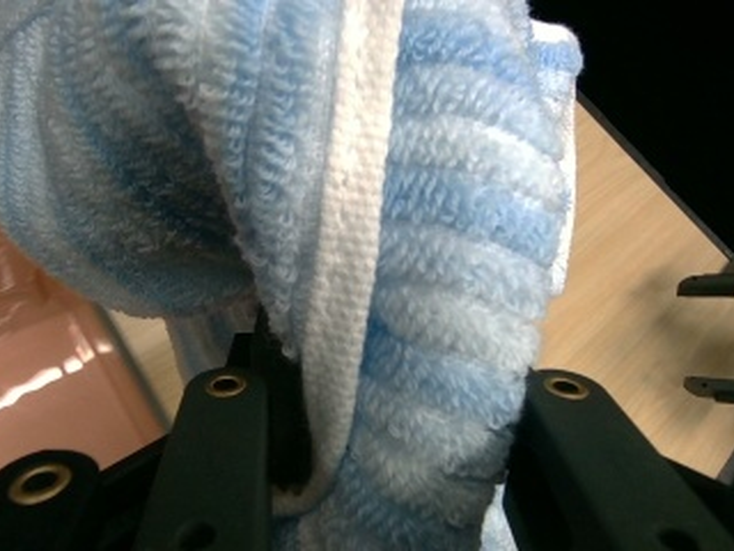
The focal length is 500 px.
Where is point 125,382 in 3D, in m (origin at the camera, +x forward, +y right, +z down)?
(0.279, -0.142, 0.063)

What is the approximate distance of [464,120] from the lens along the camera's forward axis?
67 millimetres

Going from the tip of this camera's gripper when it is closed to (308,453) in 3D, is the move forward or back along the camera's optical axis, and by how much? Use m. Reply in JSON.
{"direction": "back", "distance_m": 0.038}

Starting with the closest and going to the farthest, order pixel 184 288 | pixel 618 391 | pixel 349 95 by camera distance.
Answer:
pixel 349 95 < pixel 184 288 < pixel 618 391

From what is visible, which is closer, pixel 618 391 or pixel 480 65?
pixel 480 65

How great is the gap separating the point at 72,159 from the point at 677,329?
1.649 feet

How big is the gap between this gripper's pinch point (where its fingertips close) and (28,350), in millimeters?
249

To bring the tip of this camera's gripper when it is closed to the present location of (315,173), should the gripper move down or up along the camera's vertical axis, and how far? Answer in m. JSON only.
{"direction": "up", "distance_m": 0.021}

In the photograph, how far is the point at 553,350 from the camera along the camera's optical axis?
40.1 centimetres

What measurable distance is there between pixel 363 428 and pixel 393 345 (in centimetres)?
1.3

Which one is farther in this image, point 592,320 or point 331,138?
point 592,320

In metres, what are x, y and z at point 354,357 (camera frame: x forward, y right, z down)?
(0.069, -0.002, 0.011)

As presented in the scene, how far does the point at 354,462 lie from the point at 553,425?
0.090 ft

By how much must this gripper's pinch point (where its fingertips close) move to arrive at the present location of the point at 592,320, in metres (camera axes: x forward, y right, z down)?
(0.316, 0.187, 0.030)

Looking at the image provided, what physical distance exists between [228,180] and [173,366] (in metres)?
0.257

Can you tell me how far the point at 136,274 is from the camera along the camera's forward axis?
0.091 meters

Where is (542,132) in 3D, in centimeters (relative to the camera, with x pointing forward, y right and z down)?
(7.1, 2.4, -2.0)

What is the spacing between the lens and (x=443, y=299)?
0.220 ft

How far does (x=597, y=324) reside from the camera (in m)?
0.429

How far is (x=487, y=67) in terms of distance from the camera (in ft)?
0.221

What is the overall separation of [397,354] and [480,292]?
1.4 cm

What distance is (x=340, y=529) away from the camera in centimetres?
7.2

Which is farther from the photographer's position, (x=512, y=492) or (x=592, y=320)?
(x=592, y=320)

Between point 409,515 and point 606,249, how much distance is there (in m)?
0.462

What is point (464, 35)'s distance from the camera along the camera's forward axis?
0.067 m

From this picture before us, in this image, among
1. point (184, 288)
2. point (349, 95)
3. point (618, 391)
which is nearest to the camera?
point (349, 95)

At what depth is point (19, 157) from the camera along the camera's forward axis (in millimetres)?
80
